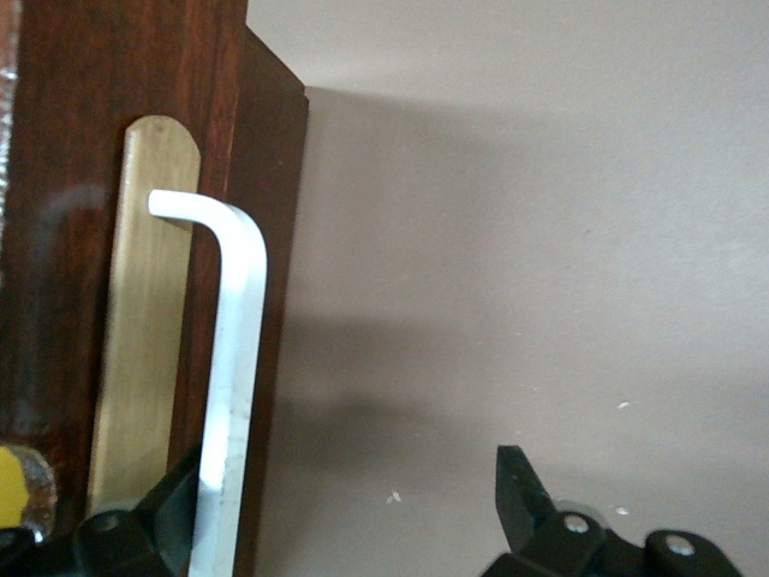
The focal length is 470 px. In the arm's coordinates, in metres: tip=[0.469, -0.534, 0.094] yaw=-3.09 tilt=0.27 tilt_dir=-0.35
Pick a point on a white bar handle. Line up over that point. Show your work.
White bar handle: at (242, 243)
Spot straight below the gripper: (414, 405)
Offset right in the image: about -0.015 m
Offset up in the image: about 0.075 m
Image right, in the arm's axes = (cos(yaw), sin(yaw)) = (cos(-3.09), sin(-3.09)) = (-0.999, -0.052)
Image up, in the arm's axes = (-sin(yaw), cos(yaw)) = (0.052, -0.999)
Move = offset right * image right + offset up * image up = -0.015 * (-0.999, -0.052) + 0.075 * (0.052, -0.999) = (0.019, -0.074) m
New position = tip + move = (0.469, -0.534) + (0.019, -0.074) = (0.488, -0.608) m
Length of the move = sqrt(0.019^2 + (-0.074)^2) = 0.076 m
Lined up before the move (within 0.02 m)? 0.076 >= 0.02, so no
